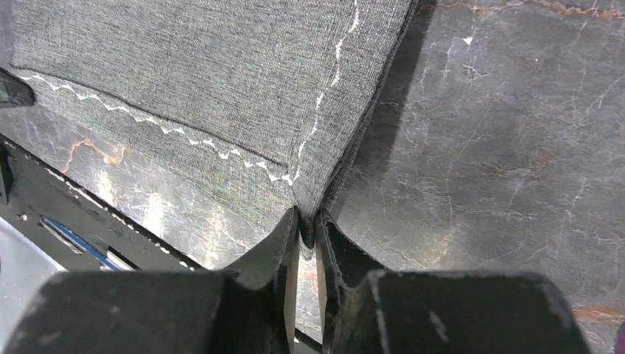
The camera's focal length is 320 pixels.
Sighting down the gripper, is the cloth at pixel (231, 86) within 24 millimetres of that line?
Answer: no
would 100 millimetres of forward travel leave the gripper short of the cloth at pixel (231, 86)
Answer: no
